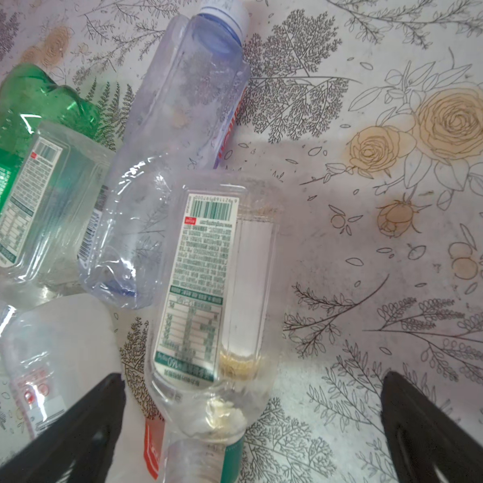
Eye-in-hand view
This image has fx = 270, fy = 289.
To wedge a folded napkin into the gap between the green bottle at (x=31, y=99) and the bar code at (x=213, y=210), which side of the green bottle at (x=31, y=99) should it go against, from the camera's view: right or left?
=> Right
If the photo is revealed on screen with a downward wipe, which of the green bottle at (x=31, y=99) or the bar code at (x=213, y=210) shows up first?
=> The green bottle
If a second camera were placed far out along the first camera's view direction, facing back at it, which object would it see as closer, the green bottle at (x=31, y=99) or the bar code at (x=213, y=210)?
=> The green bottle
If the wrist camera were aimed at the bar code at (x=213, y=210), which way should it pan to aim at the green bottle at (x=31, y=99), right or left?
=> Left
